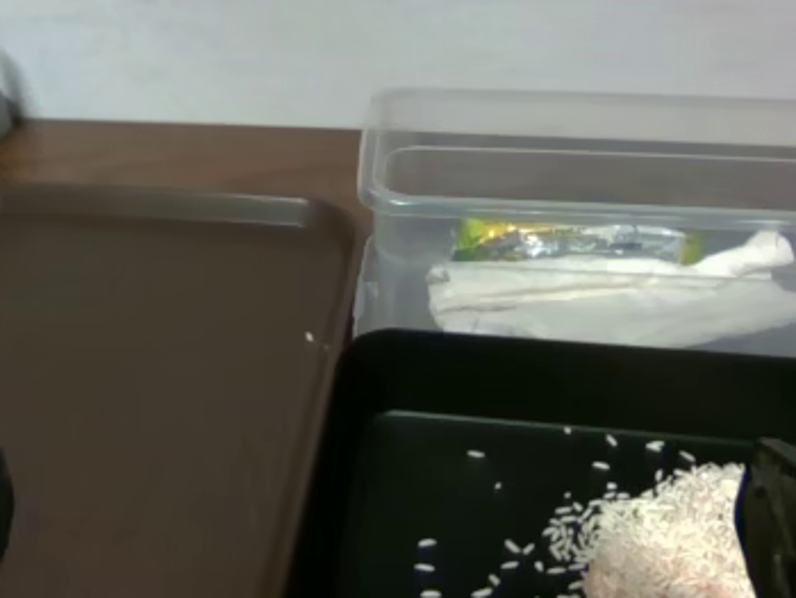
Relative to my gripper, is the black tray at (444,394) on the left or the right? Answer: Right, I think.
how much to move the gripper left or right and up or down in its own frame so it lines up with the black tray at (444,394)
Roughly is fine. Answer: You'd move 3 cm to the right and 13 cm down.
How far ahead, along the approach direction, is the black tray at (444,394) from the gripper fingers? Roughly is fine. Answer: Something like 20 cm.
